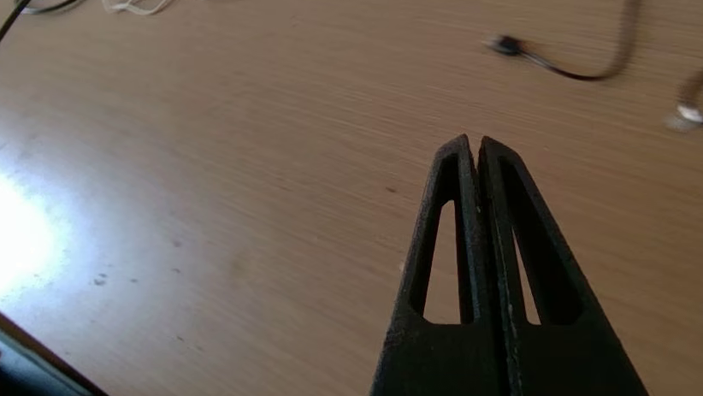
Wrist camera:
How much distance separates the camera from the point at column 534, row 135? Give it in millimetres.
Looks like 365 mm.
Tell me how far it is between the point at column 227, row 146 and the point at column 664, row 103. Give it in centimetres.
Looks like 34.3 cm.
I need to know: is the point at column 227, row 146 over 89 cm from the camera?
no
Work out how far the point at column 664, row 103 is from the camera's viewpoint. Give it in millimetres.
It's about 331 mm away.
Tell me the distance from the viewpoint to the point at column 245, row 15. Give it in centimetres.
It's 53.7 cm away.
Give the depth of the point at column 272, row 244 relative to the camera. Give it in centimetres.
About 43.3 cm from the camera.
